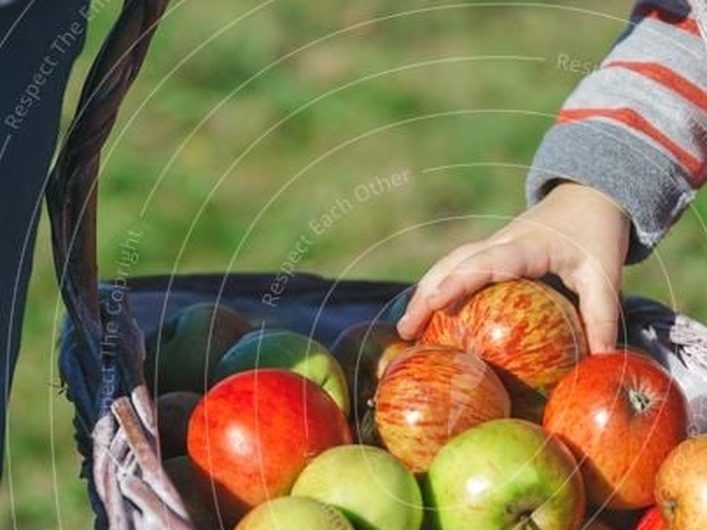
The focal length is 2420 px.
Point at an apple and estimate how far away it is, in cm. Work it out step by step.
Location: (261, 434)
Endpoints: (202, 471), (326, 394)
Span in the image = √((326 - 202)² + (471 - 394)²) = 146 px
Physical span ≈ 6.7 cm
Distance from the camera = focal length × physical span / span in the image = 2420 × 6.7 / 146 = 111.1 cm
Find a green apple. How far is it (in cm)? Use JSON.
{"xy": [504, 497], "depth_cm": 108.7}
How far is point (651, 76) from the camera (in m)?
1.187
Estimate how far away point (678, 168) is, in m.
1.187
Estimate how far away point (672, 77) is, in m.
1.186
